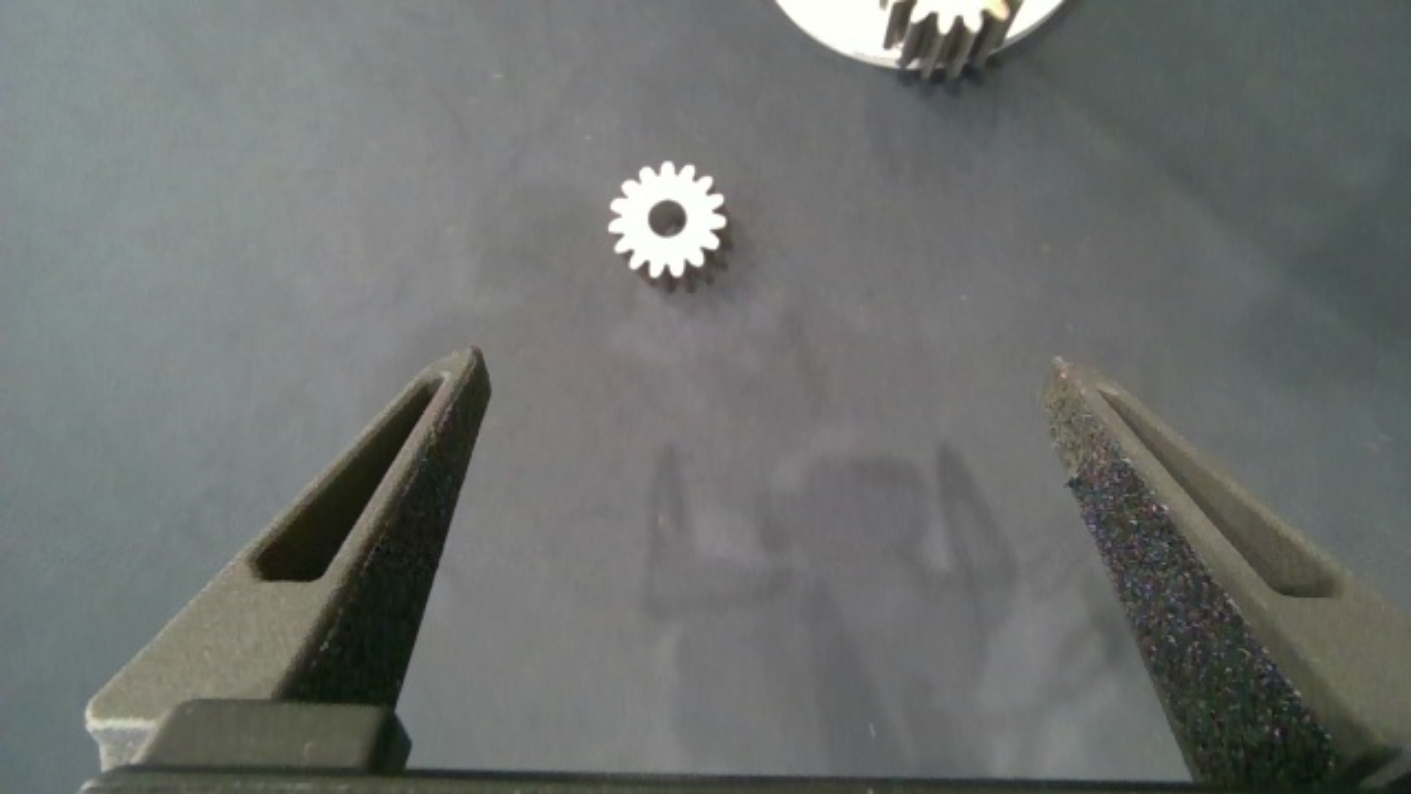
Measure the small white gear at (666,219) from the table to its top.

20 mm.

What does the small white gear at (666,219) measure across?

39 mm.

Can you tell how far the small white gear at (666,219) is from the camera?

277 mm.

